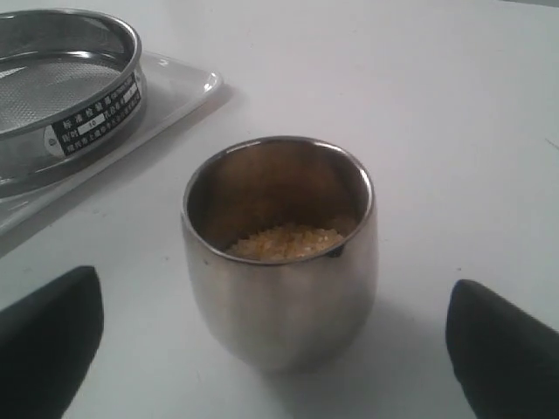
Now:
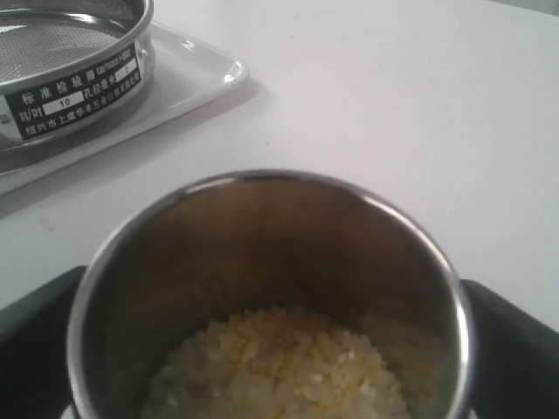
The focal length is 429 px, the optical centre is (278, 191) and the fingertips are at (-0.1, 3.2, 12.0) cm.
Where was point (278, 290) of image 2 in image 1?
[276, 217]
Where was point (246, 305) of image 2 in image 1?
[258, 229]
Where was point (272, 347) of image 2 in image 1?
[279, 242]
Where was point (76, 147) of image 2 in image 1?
[102, 157]
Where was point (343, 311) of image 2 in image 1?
[318, 218]
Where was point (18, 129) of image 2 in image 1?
[62, 148]
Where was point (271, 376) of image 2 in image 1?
[281, 253]
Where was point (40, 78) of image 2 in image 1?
[75, 108]
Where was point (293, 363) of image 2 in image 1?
[293, 246]
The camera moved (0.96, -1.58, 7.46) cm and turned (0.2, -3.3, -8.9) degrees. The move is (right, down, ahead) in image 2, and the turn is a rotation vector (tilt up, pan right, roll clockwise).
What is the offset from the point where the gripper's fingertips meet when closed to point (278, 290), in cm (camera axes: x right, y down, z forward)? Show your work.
Same point in image 1: (276, 217)
Lens distortion: small
Without the rotation = (276, 217) rotated by (-0.2, 3.3, 8.9) degrees = (297, 220)
Shift in y = 220 − 290 = -70 px
Pixels from centre = 220 − 191 = 29 px
Depth = (focal length × move down − pixels from centre × move ahead) / shift = (429 × (-1.58) − 29 × 7.46) / (-70) = (-677.82 − 216.34) / (-70) = -894.16 / (-70) = 12.8 cm
Right of the camera = (x − centre x) × depth / focal length = (278 − 278) × 12.8 / 429 = 0.0 cm
Down from the camera = (y − centre y) × depth / focal length = (290 − 191) × 12.8 / 429 = 3.0 cm
From the fingertips = (right, down, depth) − fingertips = (0.0, 3.0, 12.8) − (-0.1, 3.2, 12.0) = (0.1, -0.2, 0.8) cm
If I closed now, would that point be between the fingertips? maybe
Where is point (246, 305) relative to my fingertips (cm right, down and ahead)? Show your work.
Same point in image 1: (258, 229)
Lens distortion: small
Without the rotation = (258, 229) rotated by (-0.2, 3.3, 8.9) degrees = (277, 229)
Shift in y = 229 − 305 = -76 px
Pixels from centre = 229 − 191 = 38 px
Depth = (focal length × move down − pixels from centre × move ahead) / shift = (429 × (-1.58) − 38 × 7.46) / (-76) = (-677.82 − 283.48) / (-76) = -961.3 / (-76) = 12.6 cm
Right of the camera = (x − centre x) × depth / focal length = (246 − 278) × 12.6 / 429 = -0.9 cm
Down from the camera = (y − centre y) × depth / focal length = (305 − 191) × 12.6 / 429 = 3.3 cm
From the fingertips = (right, down, depth) − fingertips = (-0.9, 3.3, 12.6) − (-0.1, 3.2, 12.0) = (-0.8, 0.1, 0.6) cm
If I closed now, would that point be between the fingertips? yes
